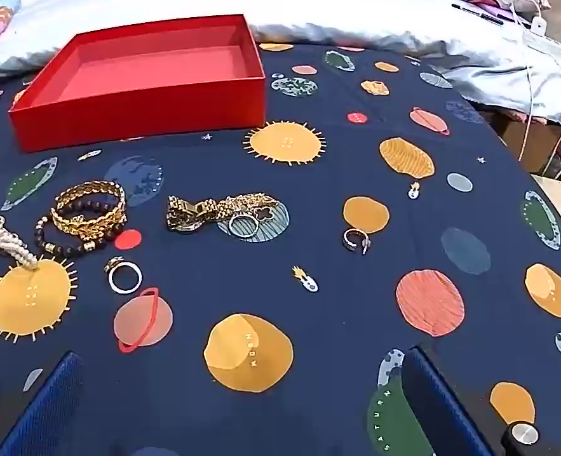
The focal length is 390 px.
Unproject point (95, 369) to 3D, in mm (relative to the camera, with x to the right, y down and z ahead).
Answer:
(-99, 76, 186)

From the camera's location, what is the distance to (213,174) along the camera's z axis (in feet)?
0.995

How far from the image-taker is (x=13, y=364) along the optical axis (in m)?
0.179

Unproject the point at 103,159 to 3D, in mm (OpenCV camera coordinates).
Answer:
(-150, -61, 311)

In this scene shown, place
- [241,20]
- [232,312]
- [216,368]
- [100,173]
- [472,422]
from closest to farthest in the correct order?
[472,422]
[216,368]
[232,312]
[100,173]
[241,20]

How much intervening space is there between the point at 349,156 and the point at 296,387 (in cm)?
20.7

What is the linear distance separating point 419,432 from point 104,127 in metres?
0.335

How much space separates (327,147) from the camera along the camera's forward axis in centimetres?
33.7

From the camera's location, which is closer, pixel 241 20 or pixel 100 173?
pixel 100 173

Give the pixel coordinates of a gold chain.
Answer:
[220,209]

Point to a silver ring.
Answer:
(122, 275)

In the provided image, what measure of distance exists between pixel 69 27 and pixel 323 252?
559mm

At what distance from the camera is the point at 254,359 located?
0.199 metres

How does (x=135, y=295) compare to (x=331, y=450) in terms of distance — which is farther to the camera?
(x=135, y=295)

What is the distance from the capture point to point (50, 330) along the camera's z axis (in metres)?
0.199

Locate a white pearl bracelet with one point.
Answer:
[13, 247]

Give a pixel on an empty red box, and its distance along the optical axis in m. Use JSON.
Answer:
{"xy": [147, 77], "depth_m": 0.433}

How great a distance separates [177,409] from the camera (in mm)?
176

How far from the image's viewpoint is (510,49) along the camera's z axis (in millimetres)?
590

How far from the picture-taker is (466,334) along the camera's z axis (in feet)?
0.700

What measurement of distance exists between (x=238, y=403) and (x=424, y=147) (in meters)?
0.285

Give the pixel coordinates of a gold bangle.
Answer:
[89,209]
